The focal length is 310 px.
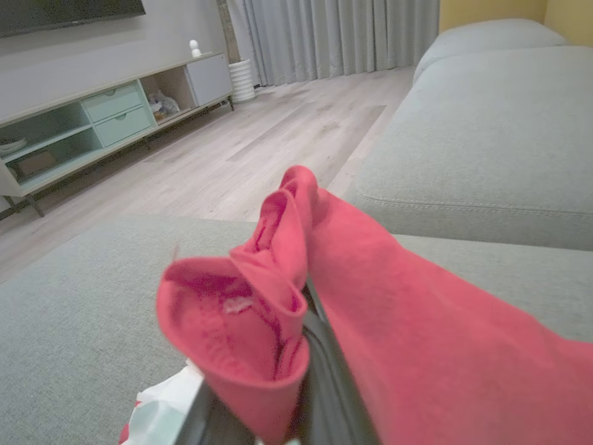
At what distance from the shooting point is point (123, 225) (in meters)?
0.467

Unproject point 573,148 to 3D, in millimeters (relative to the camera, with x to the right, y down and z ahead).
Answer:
(369, -99, 424)

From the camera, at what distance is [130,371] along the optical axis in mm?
209

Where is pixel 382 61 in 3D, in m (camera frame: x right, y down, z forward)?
(0.842, -1.589, 3.180)

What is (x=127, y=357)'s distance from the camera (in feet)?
0.722

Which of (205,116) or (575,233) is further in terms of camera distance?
(205,116)

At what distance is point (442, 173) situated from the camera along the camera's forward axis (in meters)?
0.452

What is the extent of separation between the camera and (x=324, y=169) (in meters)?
1.401

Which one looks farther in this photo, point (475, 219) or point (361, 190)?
point (361, 190)

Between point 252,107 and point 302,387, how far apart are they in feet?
9.880

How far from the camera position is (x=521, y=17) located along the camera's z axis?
194.0 centimetres

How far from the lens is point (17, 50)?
165.1 cm

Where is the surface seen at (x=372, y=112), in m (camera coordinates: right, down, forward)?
(0.480, -0.696, 2.019)

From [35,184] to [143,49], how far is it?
142.3 cm

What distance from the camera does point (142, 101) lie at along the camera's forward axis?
6.695ft

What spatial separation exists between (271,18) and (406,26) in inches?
55.08

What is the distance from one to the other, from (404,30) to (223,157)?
2321 mm

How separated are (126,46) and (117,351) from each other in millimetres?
2687

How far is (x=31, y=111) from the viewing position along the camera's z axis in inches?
59.56

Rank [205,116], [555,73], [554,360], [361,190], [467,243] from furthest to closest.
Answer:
[205,116] → [555,73] → [361,190] → [467,243] → [554,360]

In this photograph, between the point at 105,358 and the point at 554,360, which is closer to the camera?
the point at 554,360

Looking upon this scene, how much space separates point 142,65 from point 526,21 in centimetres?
250.0

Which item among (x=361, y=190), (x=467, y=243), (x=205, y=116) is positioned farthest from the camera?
(x=205, y=116)
